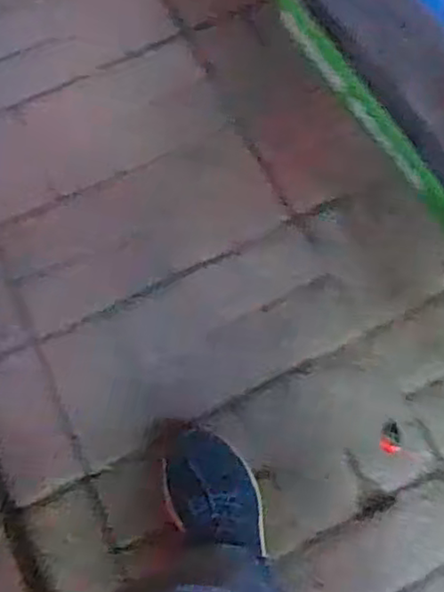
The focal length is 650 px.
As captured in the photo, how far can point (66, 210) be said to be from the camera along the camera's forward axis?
1.030 m

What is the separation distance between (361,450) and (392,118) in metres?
0.414

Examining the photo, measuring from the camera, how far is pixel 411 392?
815 millimetres

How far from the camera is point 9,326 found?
0.930 metres

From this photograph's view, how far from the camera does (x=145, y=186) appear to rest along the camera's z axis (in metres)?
1.023

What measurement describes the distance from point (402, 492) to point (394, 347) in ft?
0.613

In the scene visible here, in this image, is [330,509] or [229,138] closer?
[330,509]

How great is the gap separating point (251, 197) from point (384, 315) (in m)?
0.271

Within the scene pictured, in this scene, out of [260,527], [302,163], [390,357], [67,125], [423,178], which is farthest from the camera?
[67,125]

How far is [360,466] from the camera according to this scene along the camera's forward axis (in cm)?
79.3

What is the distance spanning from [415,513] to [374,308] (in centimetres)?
27.0

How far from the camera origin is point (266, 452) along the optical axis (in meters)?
0.801

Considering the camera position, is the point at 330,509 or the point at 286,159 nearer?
the point at 330,509

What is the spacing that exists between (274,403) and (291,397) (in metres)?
0.023

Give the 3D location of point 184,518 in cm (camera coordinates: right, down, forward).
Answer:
(-3.8, 24.9, 73.8)

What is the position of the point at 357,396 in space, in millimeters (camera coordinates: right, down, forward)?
(177, 132, 822)

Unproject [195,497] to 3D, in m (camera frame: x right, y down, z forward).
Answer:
(-0.026, 0.223, 0.730)

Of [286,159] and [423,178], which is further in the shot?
[286,159]

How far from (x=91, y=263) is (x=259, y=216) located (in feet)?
0.813

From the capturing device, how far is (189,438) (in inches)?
29.88

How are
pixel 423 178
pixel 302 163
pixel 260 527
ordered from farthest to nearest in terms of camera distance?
pixel 302 163, pixel 260 527, pixel 423 178

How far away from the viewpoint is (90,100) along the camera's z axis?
1117 mm

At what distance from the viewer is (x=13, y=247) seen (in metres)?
1.013
